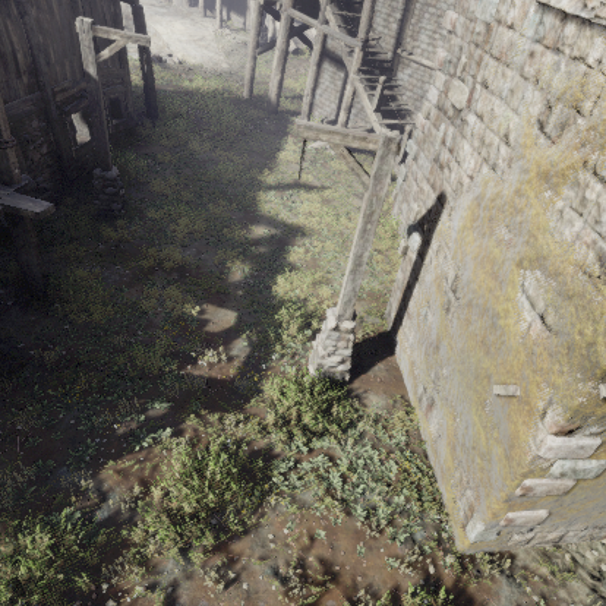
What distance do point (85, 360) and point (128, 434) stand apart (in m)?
2.08

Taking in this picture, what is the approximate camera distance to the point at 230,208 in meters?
15.6

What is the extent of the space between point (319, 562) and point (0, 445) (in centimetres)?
562

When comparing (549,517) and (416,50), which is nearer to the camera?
(549,517)

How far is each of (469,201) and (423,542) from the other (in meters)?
5.52

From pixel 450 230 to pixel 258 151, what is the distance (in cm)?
1326

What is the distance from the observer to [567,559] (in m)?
6.85

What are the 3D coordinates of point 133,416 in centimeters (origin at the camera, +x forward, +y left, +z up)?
(890, 302, -210)

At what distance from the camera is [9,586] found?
6.55m

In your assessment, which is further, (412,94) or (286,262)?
(412,94)

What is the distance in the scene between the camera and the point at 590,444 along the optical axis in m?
5.09

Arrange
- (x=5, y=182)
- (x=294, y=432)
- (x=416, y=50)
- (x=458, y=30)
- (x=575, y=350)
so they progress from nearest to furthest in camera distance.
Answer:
(x=575, y=350)
(x=294, y=432)
(x=5, y=182)
(x=458, y=30)
(x=416, y=50)

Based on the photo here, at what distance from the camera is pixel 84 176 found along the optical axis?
631 inches

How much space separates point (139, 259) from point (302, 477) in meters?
7.70

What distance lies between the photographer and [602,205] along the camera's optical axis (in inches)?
178

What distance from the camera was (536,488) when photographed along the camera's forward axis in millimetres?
5662

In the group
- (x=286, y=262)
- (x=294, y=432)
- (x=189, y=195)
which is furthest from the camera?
(x=189, y=195)

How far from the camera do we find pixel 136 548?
712 centimetres

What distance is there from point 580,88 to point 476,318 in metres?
3.28

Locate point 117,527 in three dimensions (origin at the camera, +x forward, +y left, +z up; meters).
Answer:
(7.39, 2.77, -3.45)

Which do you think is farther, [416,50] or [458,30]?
[416,50]

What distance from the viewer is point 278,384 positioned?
10.0 m

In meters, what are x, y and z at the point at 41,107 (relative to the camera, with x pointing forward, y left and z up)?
(13.71, 6.83, 5.16)
